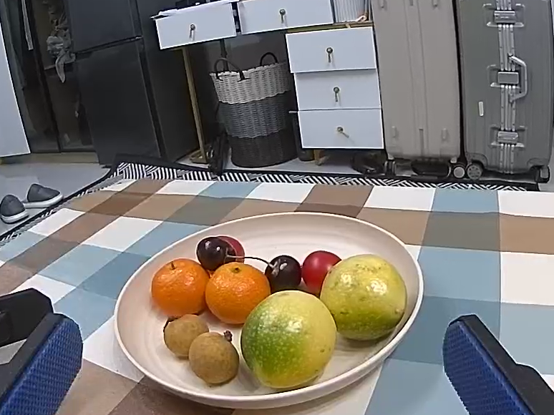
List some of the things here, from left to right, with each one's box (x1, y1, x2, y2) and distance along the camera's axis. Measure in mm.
white plate: [115, 213, 423, 409]; 275 mm
brown longan fruit: [163, 315, 209, 358]; 246 mm
brown longan fruit: [188, 332, 239, 386]; 220 mm
wicker laundry basket: [212, 53, 297, 167]; 1891 mm
green yellow citrus fruit: [240, 290, 337, 390]; 201 mm
green yellow citrus fruit: [319, 255, 407, 341]; 222 mm

